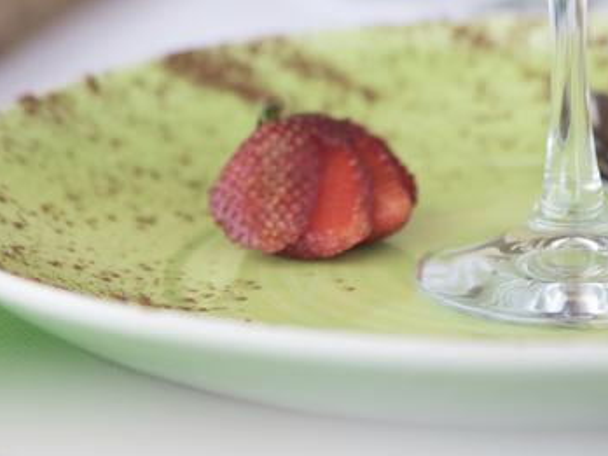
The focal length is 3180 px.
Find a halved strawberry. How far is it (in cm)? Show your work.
Location: (311, 187)
Edges: (210, 193), (413, 182)
Span in the image = √((413 − 210)² + (193 − 182)²) = 203 px
Physical span ≈ 3.8 cm
Distance = focal length × physical span / span in the image = 3180 × 3.8 / 203 = 59.5 cm
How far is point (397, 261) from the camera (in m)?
0.591
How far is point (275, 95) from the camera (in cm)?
67.3
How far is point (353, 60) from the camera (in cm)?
69.0
